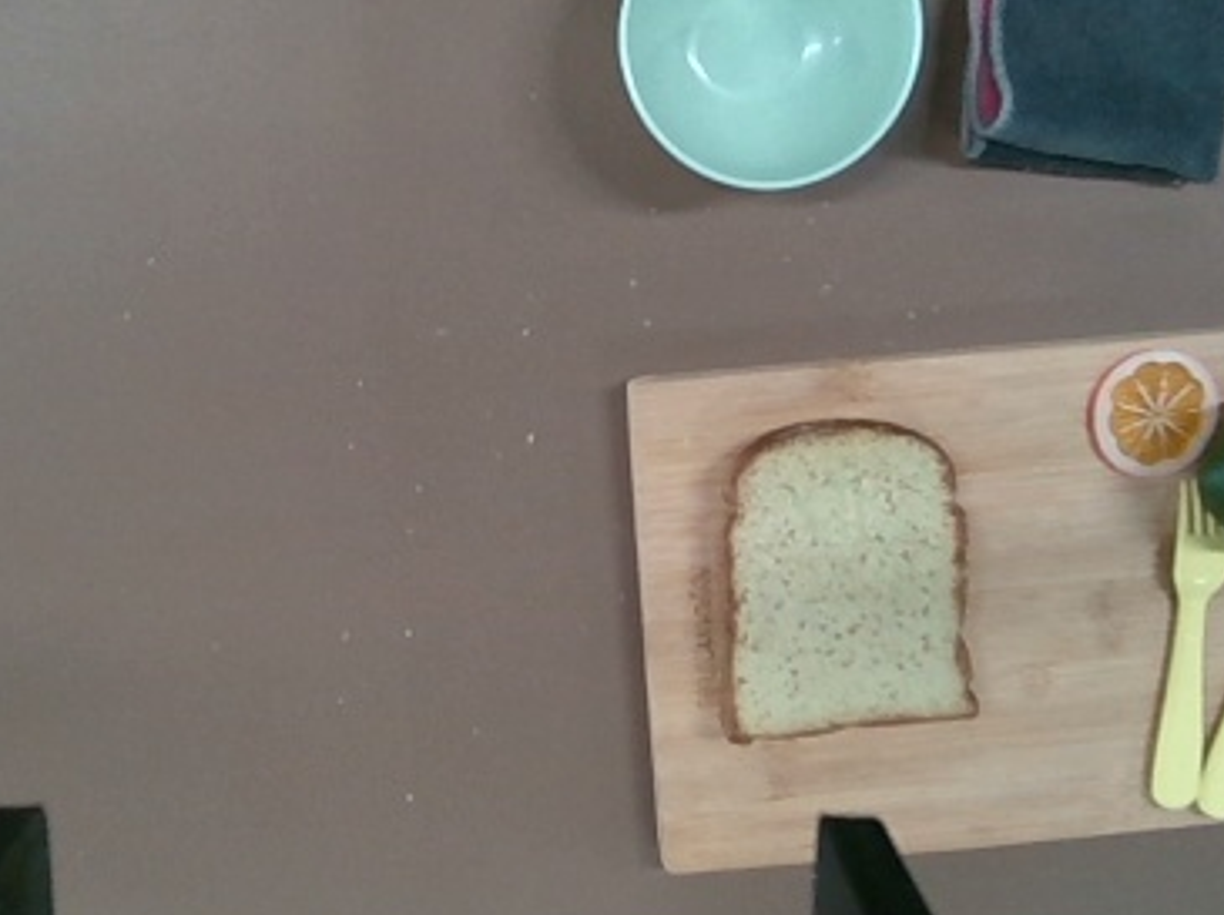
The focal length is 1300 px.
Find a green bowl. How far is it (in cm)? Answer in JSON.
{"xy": [772, 31], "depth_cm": 54.9}
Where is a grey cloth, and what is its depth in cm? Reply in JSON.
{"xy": [1108, 1], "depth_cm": 54.5}
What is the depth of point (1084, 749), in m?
0.608
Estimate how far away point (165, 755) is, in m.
0.616
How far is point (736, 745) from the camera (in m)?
0.605
